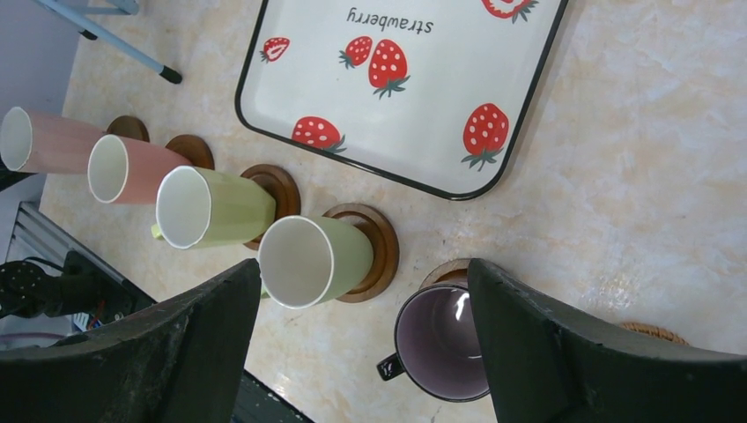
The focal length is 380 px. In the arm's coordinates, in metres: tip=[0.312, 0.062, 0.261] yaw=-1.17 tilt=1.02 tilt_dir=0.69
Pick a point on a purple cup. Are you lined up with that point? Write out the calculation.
Purple cup: pixel (437, 356)
Spot straight below the gripper: (473, 254)
Offset right in the picture ≈ -0.027 m
Offset up in the picture ≈ -0.091 m
Picture right, in the arm's axes = (cos(yaw), sin(yaw)) = (cos(-1.17), sin(-1.17)) = (0.390, -0.921)
Picture up, in the arm's axes = (-sin(yaw), cos(yaw)) = (0.921, 0.390)
Move = offset right × picture right + offset up × picture up = -0.027 × (0.390, -0.921) + (-0.091) × (0.921, 0.390) = (-0.094, -0.011) m
Goal = tip + move = (0.312, 0.062) + (-0.094, -0.011) = (0.218, 0.051) m
Distance to move = √((-0.094)² + (-0.011)²) = 0.095 m
Lined up (within 0.02 m)? 0.095 ≥ 0.02, so no
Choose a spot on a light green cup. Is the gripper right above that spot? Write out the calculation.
Light green cup: pixel (213, 206)
Spot straight below the gripper: (473, 254)
Offset right in the picture ≈ -0.224 m
Offset up in the picture ≈ 0.045 m
Picture right, in the arm's axes = (cos(yaw), sin(yaw)) = (cos(-1.17), sin(-1.17)) = (0.390, -0.921)
Picture up, in the arm's axes = (-sin(yaw), cos(yaw)) = (0.921, 0.390)
Move = offset right × picture right + offset up × picture up = -0.224 × (0.390, -0.921) + 0.045 × (0.921, 0.390) = (-0.046, 0.224) m
Goal = tip + move = (0.312, 0.062) + (-0.046, 0.224) = (0.266, 0.286) m
Distance to move = √((-0.046)² + 0.224²) = 0.229 m
Lined up (within 0.02 m)? 0.229 ≥ 0.02, so no
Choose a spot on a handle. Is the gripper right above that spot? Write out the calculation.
Handle: pixel (390, 367)
Spot straight below the gripper: (473, 254)
Offset right in the picture ≈ -0.057 m
Offset up in the picture ≈ -0.093 m
Picture right, in the arm's axes = (cos(yaw), sin(yaw)) = (cos(-1.17), sin(-1.17)) = (0.390, -0.921)
Picture up, in the arm's axes = (-sin(yaw), cos(yaw)) = (0.921, 0.390)
Move = offset right × picture right + offset up × picture up = -0.057 × (0.390, -0.921) + (-0.093) × (0.921, 0.390) = (-0.108, 0.016) m
Goal = tip + move = (0.312, 0.062) + (-0.108, 0.016) = (0.204, 0.078) m
Distance to move = √((-0.108)² + 0.016²) = 0.109 m
Lined up (within 0.02 m)? 0.109 ≥ 0.02, so no
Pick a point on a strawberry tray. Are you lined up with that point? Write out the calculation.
Strawberry tray: pixel (388, 83)
Spot straight below the gripper: (473, 254)
Offset right in the picture ≈ -0.087 m
Offset up in the picture ≈ 0.187 m
Picture right, in the arm's axes = (cos(yaw), sin(yaw)) = (cos(-1.17), sin(-1.17)) = (0.390, -0.921)
Picture up, in the arm's axes = (-sin(yaw), cos(yaw)) = (0.921, 0.390)
Move = offset right × picture right + offset up × picture up = -0.087 × (0.390, -0.921) + 0.187 × (0.921, 0.390) = (0.138, 0.153) m
Goal = tip + move = (0.312, 0.062) + (0.138, 0.153) = (0.450, 0.215) m
Distance to move = √(0.138² + 0.153²) = 0.206 m
Lined up (within 0.02 m)? 0.206 ≥ 0.02, so no
